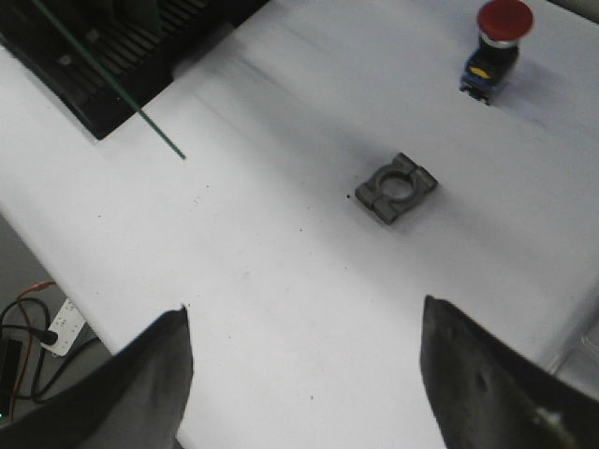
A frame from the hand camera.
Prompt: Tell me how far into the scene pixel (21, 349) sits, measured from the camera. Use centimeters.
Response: 111.7 centimeters, roughly.

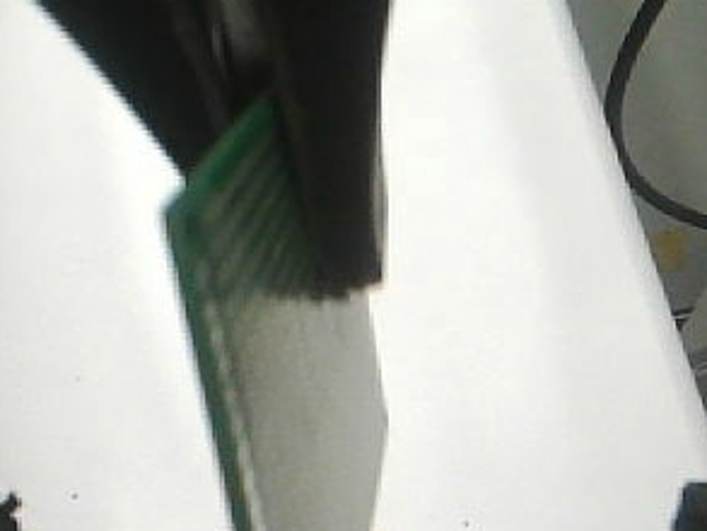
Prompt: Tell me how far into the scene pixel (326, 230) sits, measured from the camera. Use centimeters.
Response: 12.2 centimeters, roughly.

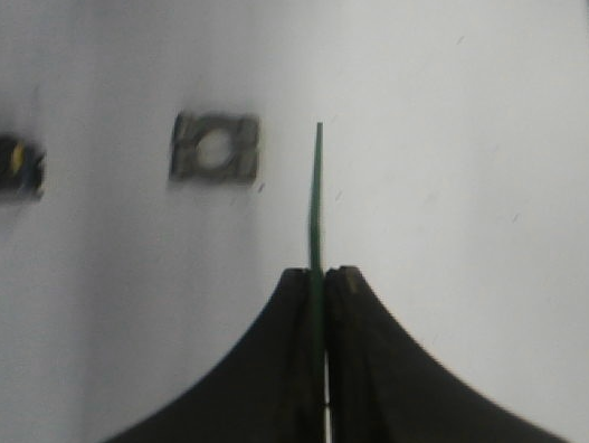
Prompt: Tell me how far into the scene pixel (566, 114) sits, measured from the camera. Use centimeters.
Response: 31.8 centimeters, roughly.

